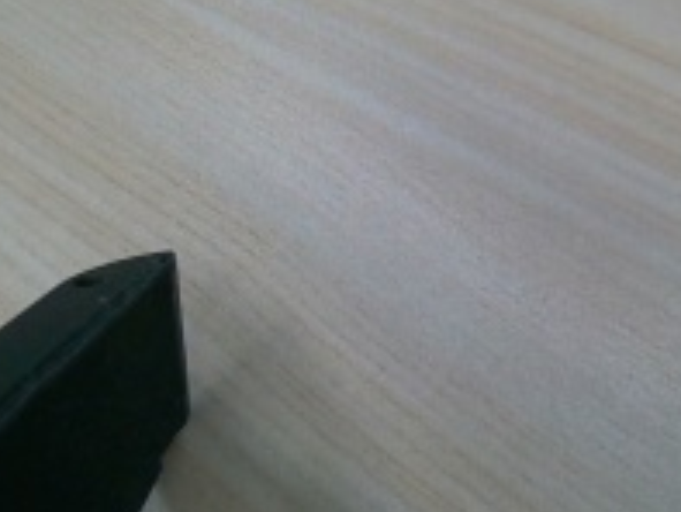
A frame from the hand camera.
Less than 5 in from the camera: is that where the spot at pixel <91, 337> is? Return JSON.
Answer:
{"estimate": true}
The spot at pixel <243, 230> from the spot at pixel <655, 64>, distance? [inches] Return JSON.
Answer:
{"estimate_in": 2.9}
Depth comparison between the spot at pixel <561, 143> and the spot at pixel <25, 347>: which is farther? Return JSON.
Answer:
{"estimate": "spot at pixel <561, 143>"}
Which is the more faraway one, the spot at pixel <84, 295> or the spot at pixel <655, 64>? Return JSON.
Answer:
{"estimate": "spot at pixel <655, 64>"}
